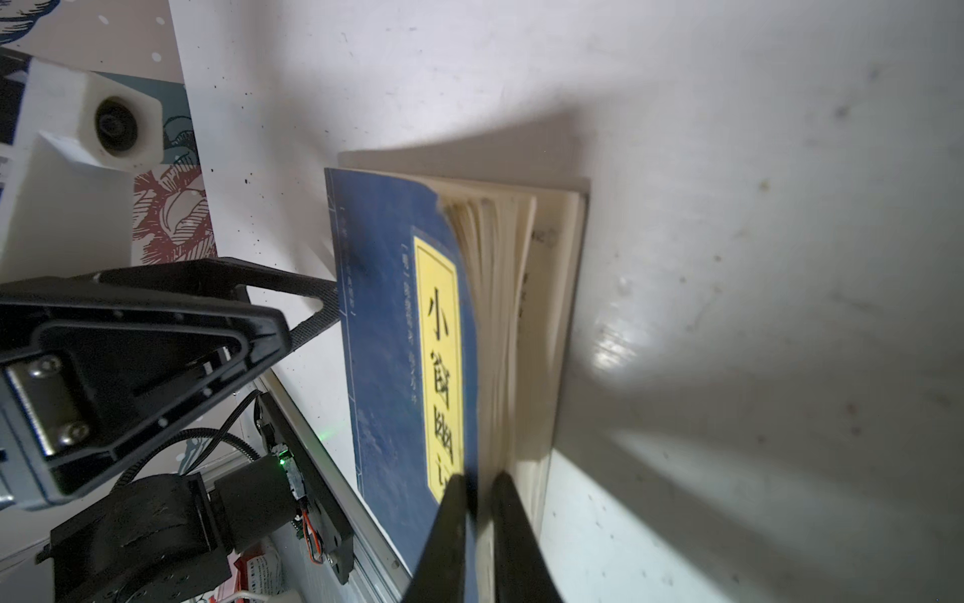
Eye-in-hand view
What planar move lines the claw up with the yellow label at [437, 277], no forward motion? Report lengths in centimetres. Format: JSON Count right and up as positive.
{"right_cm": -1.0, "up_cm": 5.3}

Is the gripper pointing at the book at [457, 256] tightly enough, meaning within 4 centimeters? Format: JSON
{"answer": false}

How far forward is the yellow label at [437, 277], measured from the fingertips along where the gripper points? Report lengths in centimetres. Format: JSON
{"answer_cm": 1.7}

